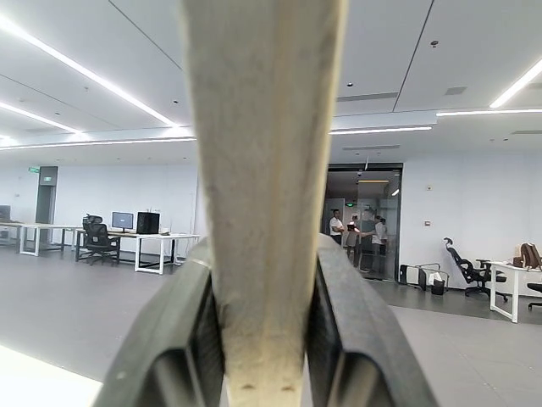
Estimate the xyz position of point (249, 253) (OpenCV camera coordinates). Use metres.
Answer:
(-0.005, 0.008, 0.057)

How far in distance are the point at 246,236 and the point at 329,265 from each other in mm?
25

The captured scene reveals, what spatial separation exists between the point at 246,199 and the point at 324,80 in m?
0.026

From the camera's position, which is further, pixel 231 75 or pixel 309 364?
pixel 309 364

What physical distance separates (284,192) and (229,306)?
31 mm

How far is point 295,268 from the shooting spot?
0.059 m

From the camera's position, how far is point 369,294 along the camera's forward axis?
61 millimetres

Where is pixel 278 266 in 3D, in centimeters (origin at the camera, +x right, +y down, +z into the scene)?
(0.2, 1.1, 5.9)

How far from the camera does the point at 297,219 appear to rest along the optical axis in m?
0.055

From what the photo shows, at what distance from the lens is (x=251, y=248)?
57mm

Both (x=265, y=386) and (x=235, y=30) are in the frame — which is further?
(x=265, y=386)

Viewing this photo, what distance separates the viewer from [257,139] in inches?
1.92

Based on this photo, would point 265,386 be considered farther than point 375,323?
Yes

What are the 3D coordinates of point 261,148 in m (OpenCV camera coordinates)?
(-0.002, -0.013, 0.049)

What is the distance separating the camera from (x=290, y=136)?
49 mm

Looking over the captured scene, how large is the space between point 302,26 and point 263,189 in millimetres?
28

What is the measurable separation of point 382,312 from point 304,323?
0.019 m

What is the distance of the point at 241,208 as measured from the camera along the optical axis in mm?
54

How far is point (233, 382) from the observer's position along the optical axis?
7.5 centimetres

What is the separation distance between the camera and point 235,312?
63 millimetres
